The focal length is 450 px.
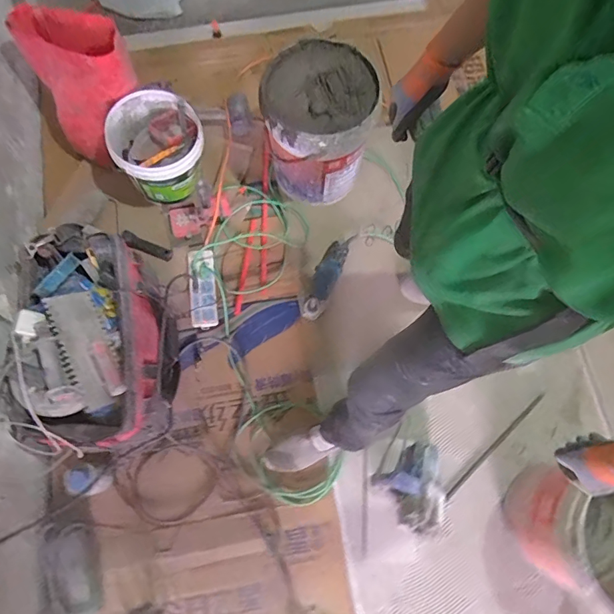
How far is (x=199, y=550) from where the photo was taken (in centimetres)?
111.3

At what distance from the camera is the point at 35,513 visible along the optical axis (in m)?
1.076

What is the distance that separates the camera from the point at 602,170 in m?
0.251

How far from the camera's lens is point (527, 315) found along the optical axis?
0.501 m

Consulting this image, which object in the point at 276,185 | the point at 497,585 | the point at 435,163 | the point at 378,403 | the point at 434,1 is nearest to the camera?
the point at 435,163

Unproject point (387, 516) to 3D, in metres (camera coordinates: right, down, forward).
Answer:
(0.204, 0.534, 1.139)

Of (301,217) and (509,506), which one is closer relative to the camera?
(509,506)

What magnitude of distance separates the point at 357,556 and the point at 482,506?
0.343 m

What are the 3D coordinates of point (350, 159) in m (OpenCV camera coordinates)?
(0.116, -0.392, 1.189)

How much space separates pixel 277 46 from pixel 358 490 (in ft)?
4.739

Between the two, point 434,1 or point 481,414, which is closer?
point 481,414

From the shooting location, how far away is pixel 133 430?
3.266ft

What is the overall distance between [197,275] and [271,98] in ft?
1.698

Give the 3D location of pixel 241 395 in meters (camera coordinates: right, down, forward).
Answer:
(-0.184, 0.247, 1.251)

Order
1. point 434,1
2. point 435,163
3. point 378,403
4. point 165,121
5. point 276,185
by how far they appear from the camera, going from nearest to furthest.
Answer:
point 435,163, point 378,403, point 165,121, point 276,185, point 434,1

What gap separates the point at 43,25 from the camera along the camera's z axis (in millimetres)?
1160

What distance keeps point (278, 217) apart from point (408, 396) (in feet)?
2.655

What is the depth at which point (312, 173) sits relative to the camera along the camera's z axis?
120.2 cm

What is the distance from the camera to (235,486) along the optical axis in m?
1.169

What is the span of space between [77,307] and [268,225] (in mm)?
589

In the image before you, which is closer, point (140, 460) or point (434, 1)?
point (140, 460)

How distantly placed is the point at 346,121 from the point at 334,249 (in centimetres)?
38.3

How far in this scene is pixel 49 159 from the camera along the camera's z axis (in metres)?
1.495
